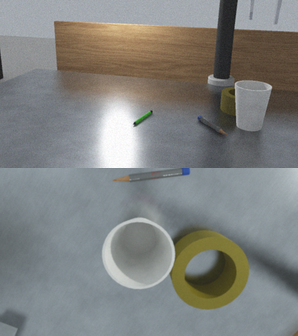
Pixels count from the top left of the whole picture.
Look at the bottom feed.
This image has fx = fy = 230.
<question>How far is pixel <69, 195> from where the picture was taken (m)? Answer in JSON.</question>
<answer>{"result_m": 0.345}</answer>
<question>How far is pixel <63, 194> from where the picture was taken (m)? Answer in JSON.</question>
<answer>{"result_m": 0.344}</answer>
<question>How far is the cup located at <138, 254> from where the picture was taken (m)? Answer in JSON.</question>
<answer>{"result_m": 0.365}</answer>
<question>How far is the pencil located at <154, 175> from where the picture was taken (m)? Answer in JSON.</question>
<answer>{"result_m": 0.331}</answer>
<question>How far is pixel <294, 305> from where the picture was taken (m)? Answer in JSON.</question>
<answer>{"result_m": 0.409}</answer>
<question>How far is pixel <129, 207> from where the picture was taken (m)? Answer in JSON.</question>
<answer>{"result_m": 0.353}</answer>
